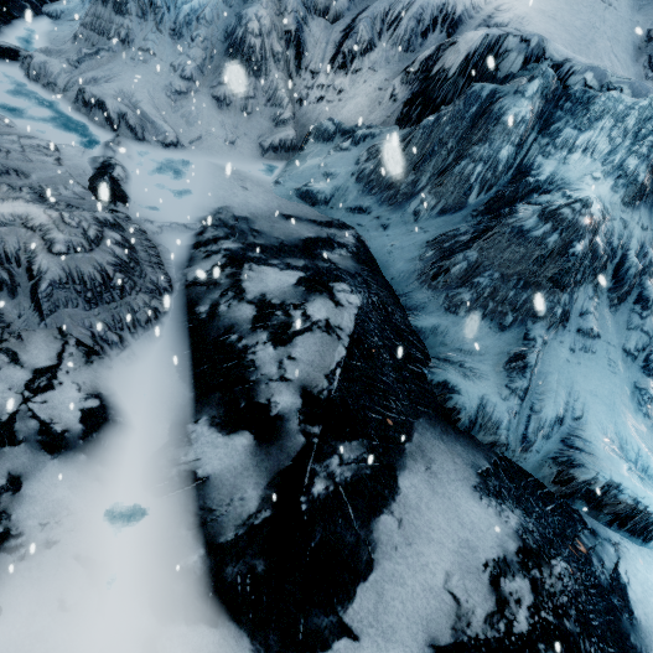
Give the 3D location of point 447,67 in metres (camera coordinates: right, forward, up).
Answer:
(3.11, 9.95, 6.64)

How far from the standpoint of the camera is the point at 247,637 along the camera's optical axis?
4.23 meters

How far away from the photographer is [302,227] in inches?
364

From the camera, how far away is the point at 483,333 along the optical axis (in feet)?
26.1

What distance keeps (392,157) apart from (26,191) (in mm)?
7995

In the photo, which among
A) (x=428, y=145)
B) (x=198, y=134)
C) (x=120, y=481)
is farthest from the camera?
(x=198, y=134)

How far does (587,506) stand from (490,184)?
6909 millimetres

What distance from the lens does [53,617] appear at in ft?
13.1

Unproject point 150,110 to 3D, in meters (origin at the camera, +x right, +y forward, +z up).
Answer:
(-4.54, 10.07, 5.58)

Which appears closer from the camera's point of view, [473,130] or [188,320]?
[188,320]

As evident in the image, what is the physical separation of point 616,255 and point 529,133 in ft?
11.3

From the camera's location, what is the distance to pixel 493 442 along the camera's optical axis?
6.89m

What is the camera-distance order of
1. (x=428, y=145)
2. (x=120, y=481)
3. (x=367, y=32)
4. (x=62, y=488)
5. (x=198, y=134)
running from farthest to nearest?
1. (x=367, y=32)
2. (x=198, y=134)
3. (x=428, y=145)
4. (x=120, y=481)
5. (x=62, y=488)

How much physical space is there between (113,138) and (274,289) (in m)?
6.53

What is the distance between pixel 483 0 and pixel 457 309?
1242 centimetres

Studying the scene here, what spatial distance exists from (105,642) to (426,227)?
9126 millimetres

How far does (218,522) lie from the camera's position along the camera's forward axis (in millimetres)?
4744

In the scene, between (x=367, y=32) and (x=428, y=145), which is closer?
(x=428, y=145)

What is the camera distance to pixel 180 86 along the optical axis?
10.7 metres

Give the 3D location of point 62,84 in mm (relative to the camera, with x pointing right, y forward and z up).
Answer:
(-6723, 9926, 6166)

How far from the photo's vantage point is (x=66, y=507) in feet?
14.8

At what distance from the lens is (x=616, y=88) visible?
28.8ft

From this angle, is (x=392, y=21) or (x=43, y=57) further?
(x=392, y=21)
